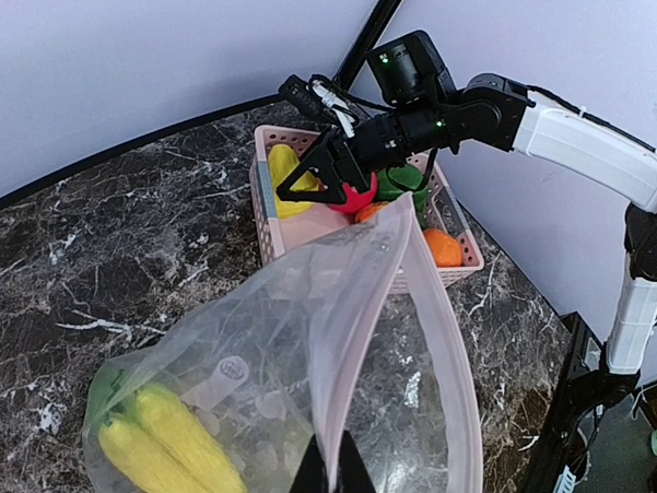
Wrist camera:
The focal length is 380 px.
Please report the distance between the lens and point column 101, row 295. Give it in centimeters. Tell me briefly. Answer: Approximately 33.6 cm.
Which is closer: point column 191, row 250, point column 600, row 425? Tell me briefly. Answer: Should be point column 191, row 250.
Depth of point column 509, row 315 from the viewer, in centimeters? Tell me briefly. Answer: Depth: 58.1 cm.
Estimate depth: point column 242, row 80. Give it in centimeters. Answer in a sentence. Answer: The depth is 56.2 cm.
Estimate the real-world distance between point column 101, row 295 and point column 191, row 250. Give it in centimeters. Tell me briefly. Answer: Just about 11.7 cm.
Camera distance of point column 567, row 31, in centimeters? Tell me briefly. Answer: 46.9 cm, roughly.
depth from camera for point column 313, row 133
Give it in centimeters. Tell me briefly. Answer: Depth: 47.8 cm.
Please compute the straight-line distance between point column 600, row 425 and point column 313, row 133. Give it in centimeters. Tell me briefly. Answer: Approximately 73.5 cm.
